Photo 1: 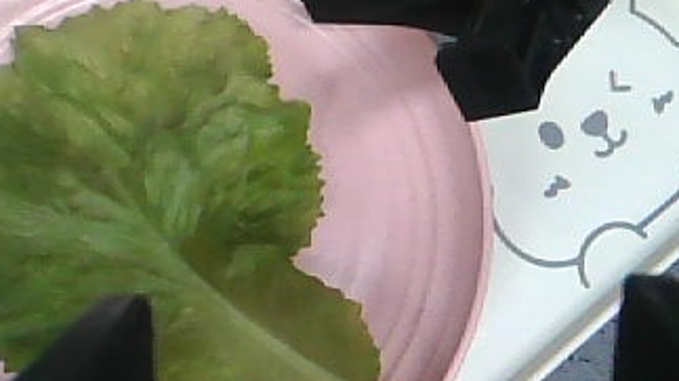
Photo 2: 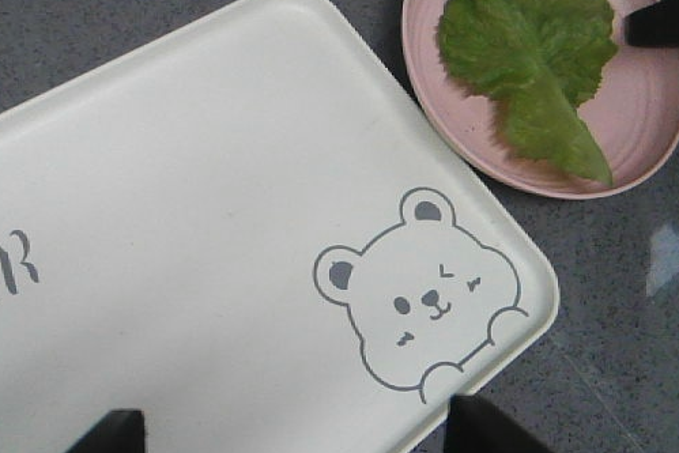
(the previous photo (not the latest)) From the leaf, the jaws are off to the right as seen in the photo.
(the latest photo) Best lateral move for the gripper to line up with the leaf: right.
